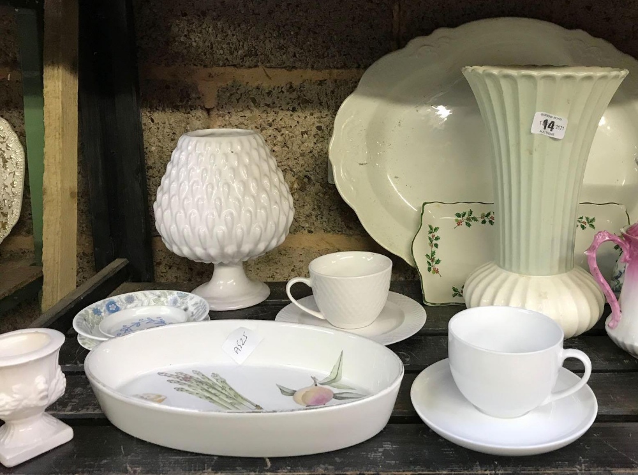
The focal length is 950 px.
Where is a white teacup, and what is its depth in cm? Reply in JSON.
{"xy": [509, 359], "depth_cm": 76.3}
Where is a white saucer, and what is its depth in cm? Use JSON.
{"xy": [498, 430], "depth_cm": 78.2}
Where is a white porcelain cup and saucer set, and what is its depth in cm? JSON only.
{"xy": [506, 385], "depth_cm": 77.2}
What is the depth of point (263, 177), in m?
1.051
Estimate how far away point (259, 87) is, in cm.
117.2
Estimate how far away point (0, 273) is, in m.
1.146
